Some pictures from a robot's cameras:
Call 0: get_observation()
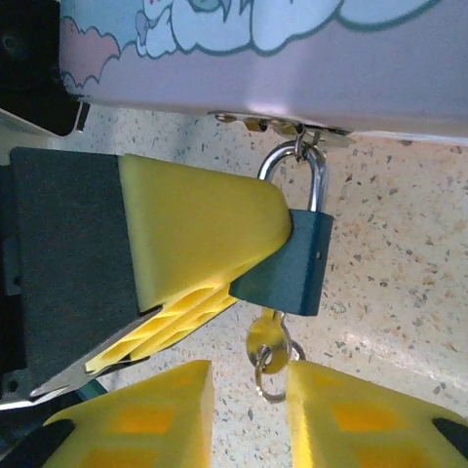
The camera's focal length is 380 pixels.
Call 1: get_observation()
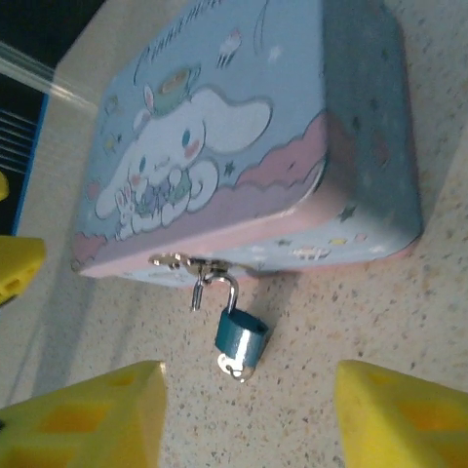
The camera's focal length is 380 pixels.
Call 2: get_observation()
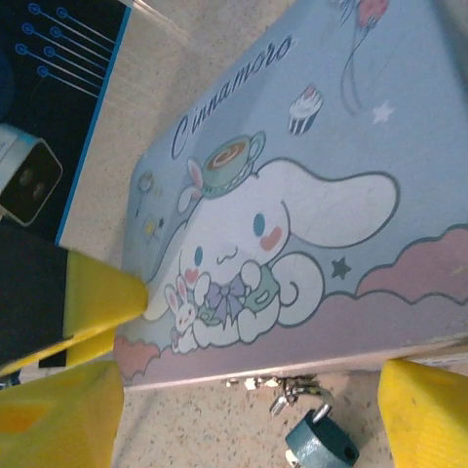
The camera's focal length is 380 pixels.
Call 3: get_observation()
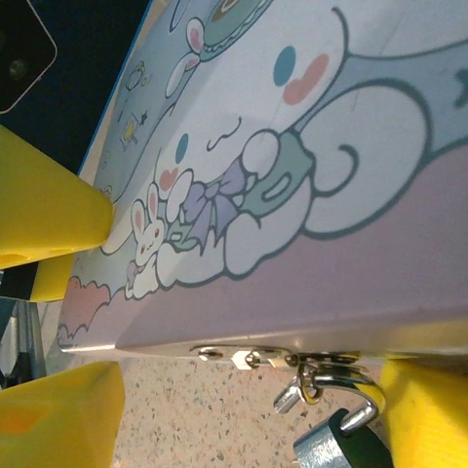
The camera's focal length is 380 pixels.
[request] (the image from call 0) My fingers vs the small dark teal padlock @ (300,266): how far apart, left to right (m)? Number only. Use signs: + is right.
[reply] 0.012
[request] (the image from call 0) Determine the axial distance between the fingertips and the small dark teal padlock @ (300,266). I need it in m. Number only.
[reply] 0.008
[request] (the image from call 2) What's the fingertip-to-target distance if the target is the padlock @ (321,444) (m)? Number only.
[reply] 0.080
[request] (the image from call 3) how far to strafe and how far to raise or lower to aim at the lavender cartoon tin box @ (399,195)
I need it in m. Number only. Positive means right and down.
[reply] [0.015, -0.059]
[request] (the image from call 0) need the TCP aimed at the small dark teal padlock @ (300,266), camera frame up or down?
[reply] up
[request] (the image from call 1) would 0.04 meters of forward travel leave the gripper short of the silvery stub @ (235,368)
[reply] Yes
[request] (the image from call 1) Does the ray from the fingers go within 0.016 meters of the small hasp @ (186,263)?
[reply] No
